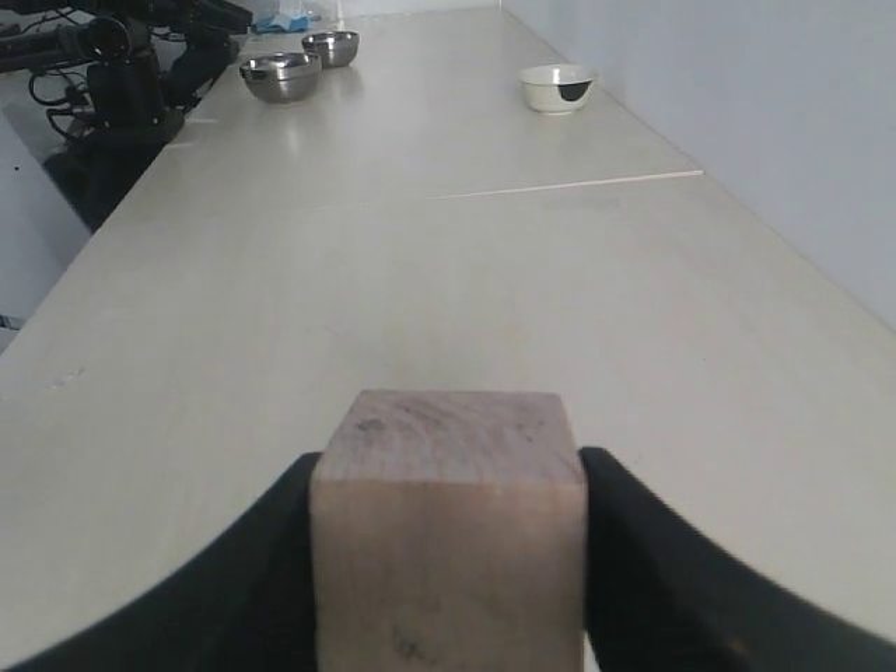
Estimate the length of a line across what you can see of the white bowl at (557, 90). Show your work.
Actual size ≈ 10.4 cm
Opposite edges: (524, 89), (591, 89)
Size in pixels = 591 − 524 = 67 px
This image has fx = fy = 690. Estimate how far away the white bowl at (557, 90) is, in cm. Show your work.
Depth = focal length × actual size / size in pixels = 690 × 10.4 / 67 = 107.1 cm
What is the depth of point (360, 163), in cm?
94.6
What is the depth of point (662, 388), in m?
0.492
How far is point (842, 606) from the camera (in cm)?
34.0
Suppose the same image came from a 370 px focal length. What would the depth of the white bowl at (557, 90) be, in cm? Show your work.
Depth = focal length × actual size / size in pixels = 370 × 10.4 / 67 = 57.4 cm
